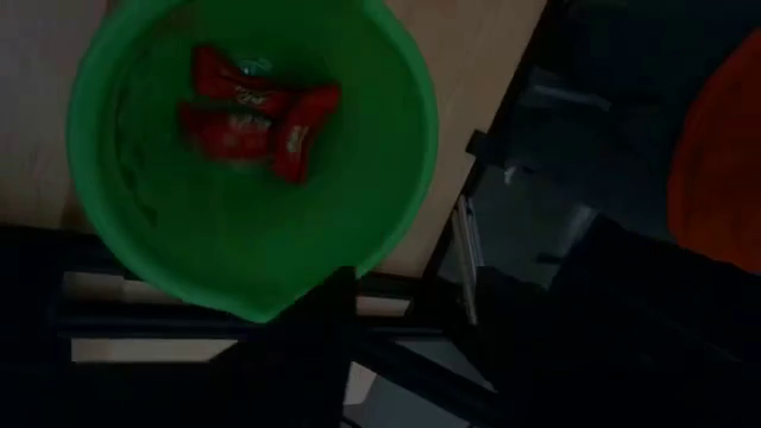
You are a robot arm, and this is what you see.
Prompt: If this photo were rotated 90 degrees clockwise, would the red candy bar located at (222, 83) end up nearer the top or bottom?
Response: Top

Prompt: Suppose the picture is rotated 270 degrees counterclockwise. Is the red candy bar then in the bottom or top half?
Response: Top

